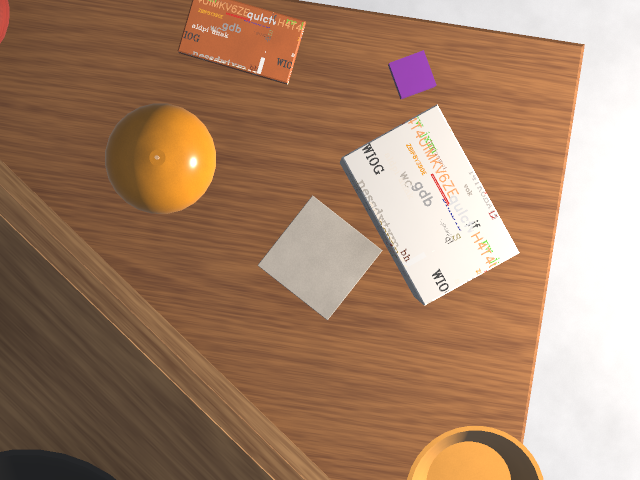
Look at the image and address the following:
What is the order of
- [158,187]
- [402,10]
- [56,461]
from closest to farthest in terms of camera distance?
[56,461]
[158,187]
[402,10]

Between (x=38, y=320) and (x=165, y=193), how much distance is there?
268 millimetres

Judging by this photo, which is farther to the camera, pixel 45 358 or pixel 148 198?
pixel 148 198

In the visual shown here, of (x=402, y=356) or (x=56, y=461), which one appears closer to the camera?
(x=56, y=461)

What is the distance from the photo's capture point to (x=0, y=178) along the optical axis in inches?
67.60

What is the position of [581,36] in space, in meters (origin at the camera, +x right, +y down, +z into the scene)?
(0.250, -0.195, 2.469)

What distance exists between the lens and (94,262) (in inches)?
67.62

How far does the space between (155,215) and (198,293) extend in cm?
6.0

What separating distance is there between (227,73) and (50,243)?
22.0 cm

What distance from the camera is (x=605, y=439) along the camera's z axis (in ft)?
8.112

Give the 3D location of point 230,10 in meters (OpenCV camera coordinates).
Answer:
(-0.059, -0.151, 1.699)

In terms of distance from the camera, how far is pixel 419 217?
5.094 ft

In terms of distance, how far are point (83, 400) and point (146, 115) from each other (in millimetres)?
307

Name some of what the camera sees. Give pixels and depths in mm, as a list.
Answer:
- cube (319,257): 1666 mm

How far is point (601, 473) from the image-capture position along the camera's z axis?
2.473 metres

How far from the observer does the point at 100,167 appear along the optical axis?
5.654 feet

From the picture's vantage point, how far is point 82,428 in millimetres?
1411

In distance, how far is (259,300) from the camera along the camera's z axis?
67.88 inches
